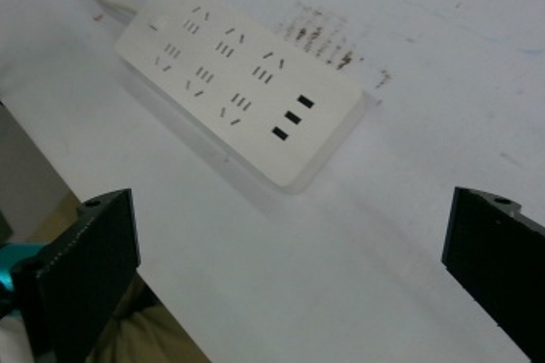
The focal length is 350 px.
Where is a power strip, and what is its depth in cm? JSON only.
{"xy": [278, 105], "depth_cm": 24.3}
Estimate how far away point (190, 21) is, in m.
0.287
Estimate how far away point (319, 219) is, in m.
0.245
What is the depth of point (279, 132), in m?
0.238
